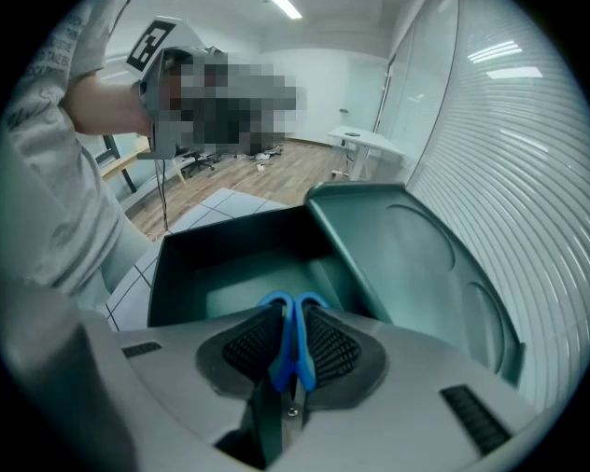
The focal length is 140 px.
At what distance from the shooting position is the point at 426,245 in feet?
0.31

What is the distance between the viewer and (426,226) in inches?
4.44

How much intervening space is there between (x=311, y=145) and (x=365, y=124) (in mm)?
1503

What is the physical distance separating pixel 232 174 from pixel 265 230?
2.27 metres

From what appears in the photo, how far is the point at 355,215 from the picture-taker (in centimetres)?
10.7

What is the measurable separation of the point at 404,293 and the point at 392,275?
13 millimetres

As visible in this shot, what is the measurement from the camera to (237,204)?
0.715 feet

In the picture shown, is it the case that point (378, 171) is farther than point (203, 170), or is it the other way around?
point (203, 170)

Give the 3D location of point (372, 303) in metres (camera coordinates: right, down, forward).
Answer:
(0.040, 0.036, 0.064)

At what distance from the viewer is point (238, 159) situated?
2.38 meters

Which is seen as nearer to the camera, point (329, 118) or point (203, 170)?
point (203, 170)

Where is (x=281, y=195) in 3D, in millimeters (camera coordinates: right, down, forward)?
(-169, -506, 1700)

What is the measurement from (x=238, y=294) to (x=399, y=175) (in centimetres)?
128.8

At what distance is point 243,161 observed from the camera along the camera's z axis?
2329 millimetres

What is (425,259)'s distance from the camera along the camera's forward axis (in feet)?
0.27

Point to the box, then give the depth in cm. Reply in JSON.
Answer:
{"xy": [182, 247], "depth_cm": 10.6}

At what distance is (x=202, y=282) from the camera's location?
0.13 m

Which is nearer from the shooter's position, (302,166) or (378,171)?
(378,171)

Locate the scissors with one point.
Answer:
(293, 337)
